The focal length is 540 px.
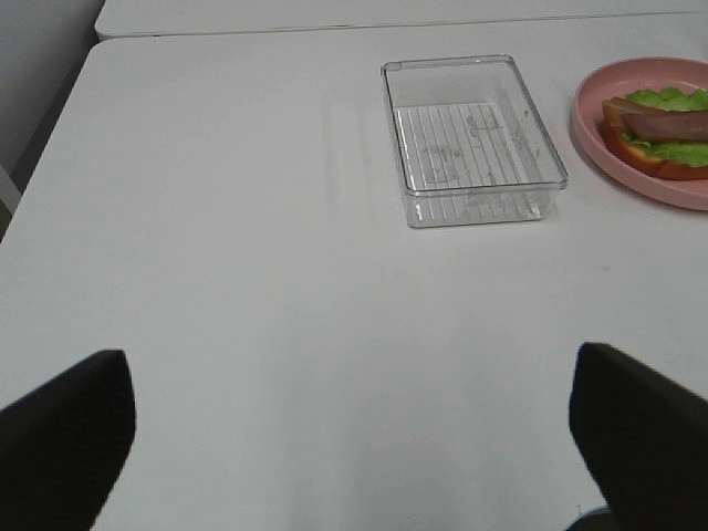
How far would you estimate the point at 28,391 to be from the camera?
0.377 metres

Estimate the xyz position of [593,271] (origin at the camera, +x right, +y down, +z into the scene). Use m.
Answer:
(0.193, 0.024, 0.439)

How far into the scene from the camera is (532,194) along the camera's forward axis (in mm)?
454

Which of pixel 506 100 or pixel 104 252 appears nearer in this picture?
pixel 104 252

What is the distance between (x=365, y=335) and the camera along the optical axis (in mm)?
401

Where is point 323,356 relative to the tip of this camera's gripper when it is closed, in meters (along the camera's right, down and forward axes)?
(-0.020, 0.051, 0.270)

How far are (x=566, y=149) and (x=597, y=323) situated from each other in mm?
200

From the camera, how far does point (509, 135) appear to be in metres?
0.550

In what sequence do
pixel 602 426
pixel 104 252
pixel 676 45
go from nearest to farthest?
pixel 602 426 → pixel 104 252 → pixel 676 45

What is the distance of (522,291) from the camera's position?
1.402ft

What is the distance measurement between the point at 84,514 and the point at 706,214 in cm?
52.3

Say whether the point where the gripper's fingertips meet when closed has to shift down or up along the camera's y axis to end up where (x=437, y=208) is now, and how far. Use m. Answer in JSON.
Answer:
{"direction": "up", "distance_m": 0.059}

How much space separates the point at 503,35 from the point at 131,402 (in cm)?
66.8

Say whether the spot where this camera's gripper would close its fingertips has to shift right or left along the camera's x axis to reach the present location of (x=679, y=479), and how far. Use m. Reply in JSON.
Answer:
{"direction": "right", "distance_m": 0.052}

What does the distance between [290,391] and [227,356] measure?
0.178ft

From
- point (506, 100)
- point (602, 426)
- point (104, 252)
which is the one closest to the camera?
point (602, 426)

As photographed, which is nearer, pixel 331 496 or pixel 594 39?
pixel 331 496

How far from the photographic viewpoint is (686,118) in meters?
0.496

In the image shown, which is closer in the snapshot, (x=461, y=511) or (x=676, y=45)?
(x=461, y=511)

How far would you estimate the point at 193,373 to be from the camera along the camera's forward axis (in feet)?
1.259

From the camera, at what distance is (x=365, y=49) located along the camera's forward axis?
25.97 inches

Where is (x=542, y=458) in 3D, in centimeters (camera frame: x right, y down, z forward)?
(11.8, 13.5, 34.2)

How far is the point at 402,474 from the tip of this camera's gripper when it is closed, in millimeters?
245

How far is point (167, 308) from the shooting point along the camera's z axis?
42.0 cm

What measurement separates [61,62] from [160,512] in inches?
21.85

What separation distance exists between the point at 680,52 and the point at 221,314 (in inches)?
23.67

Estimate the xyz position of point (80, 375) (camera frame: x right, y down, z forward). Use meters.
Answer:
(-0.050, 0.025, 0.102)
